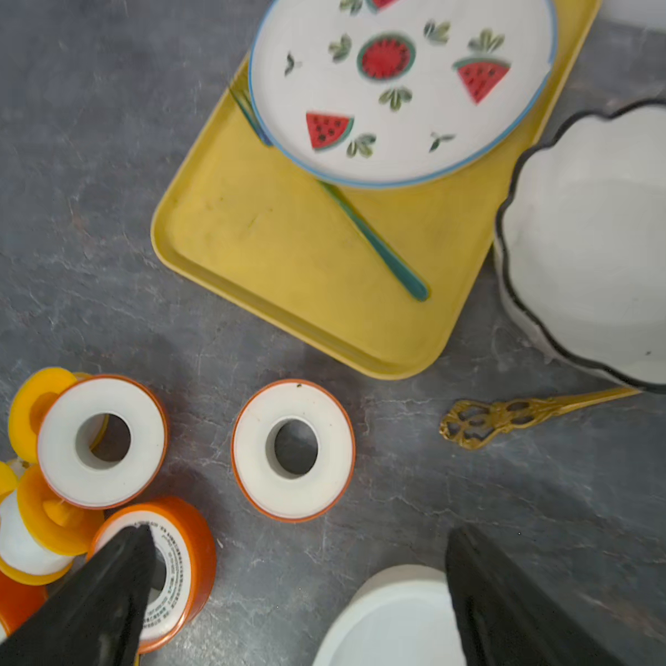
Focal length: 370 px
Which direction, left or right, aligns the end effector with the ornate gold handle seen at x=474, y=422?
Right!
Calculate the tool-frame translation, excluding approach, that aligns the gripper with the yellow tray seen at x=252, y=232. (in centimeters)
The sideways and vertical offset from the gripper's axis to the yellow tray seen at x=252, y=232 is 3.6 centimeters to the left and 2.7 centimeters up.
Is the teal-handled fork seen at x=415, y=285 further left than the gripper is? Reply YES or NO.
NO.
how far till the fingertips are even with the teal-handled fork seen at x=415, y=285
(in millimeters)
162 millimeters or so.
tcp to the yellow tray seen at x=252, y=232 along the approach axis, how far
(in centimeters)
Looks like 21.0 centimeters.
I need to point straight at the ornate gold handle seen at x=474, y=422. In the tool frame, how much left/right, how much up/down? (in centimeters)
It's 10.0 centimeters to the right and 5.2 centimeters down.
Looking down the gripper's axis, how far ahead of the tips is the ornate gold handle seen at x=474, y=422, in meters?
Something like 0.109 meters.
